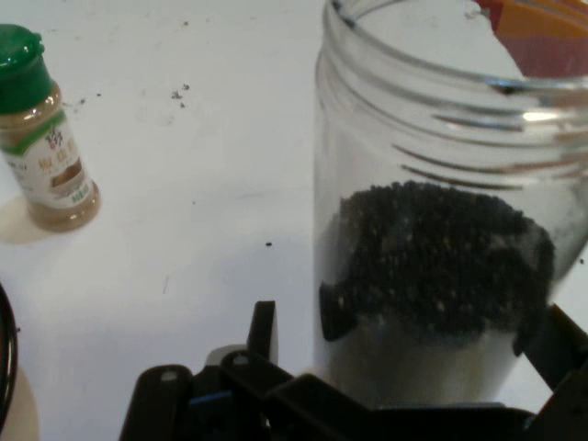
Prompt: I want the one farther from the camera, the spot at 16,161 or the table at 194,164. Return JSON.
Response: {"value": "table at 194,164"}

